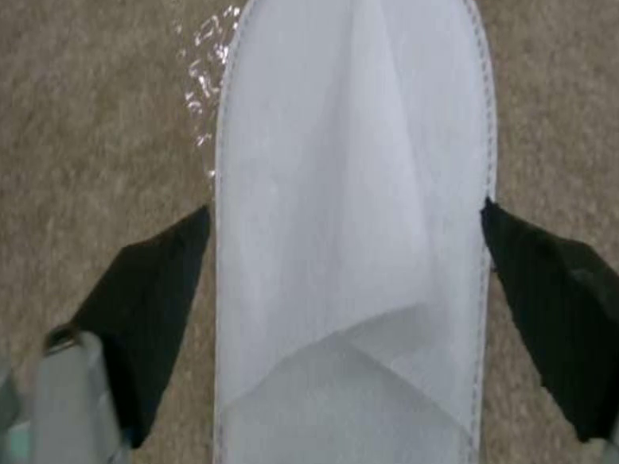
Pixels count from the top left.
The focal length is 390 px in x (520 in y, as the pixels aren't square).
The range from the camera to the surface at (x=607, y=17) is 0.16 m.
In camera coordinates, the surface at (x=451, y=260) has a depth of 0.15 m.
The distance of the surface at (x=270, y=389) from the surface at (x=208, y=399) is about 0.03 m.
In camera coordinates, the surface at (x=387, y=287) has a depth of 0.14 m.
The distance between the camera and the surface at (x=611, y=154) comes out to 0.15 m.
